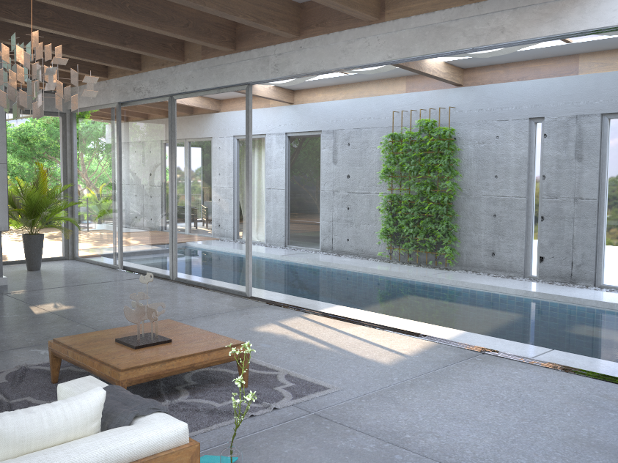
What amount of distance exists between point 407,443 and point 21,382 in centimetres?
297

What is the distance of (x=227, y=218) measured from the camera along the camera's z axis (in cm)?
872

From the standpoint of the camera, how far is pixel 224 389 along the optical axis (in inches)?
189

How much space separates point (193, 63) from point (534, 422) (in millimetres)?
6528

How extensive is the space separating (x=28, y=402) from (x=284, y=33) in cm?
458

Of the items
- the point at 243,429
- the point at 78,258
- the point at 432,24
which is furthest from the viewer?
the point at 78,258

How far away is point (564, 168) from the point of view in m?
9.53

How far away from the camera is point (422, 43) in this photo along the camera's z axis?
6.10m

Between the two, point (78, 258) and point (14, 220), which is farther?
point (78, 258)

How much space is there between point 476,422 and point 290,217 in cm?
1011

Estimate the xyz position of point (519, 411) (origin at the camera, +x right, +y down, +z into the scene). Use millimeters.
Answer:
(1433, 1226, 4424)

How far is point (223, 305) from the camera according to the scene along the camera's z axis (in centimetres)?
791

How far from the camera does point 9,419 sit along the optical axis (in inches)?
99.3

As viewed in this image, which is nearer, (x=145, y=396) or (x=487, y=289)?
(x=145, y=396)

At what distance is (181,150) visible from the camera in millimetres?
9444

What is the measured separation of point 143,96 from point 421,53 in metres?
5.19

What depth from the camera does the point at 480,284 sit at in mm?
9554

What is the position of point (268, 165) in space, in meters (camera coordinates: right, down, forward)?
(-0.89, -1.46, 14.42)

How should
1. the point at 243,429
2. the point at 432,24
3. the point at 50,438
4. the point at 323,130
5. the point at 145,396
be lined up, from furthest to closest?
the point at 323,130
the point at 432,24
the point at 145,396
the point at 243,429
the point at 50,438

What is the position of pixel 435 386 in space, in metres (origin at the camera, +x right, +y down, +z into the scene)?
(0.96, 1.18, 4.94)

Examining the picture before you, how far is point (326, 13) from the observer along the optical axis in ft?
22.8

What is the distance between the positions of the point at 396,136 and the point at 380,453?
8.35m
